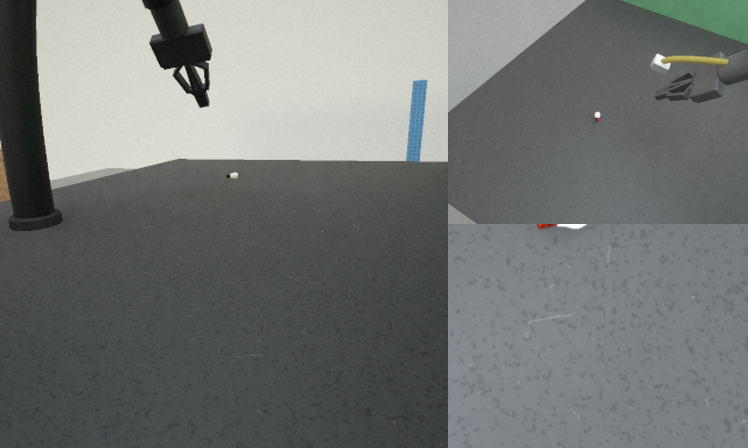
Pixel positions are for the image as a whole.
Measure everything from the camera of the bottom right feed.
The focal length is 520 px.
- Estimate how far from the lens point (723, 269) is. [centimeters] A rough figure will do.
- 35 centimeters
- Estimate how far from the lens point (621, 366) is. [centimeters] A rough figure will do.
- 32 centimeters
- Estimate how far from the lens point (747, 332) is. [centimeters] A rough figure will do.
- 35 centimeters
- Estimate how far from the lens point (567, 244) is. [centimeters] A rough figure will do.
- 33 centimeters
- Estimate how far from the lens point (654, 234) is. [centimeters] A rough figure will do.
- 35 centimeters
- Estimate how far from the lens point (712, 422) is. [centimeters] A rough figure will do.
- 33 centimeters
